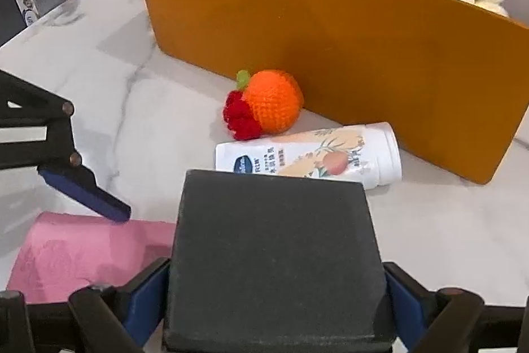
Range to the box located at x=374, y=47? Report lengths in millimetres. Digits only. 230
Grasp planning: width of the toy located at x=267, y=101? Report lengths in millimetres. Digits only. 51
Straight-line distance, the toy located at x=267, y=101 to the white bottle located at x=364, y=155? Report lengths in millimetres. Digits only. 70
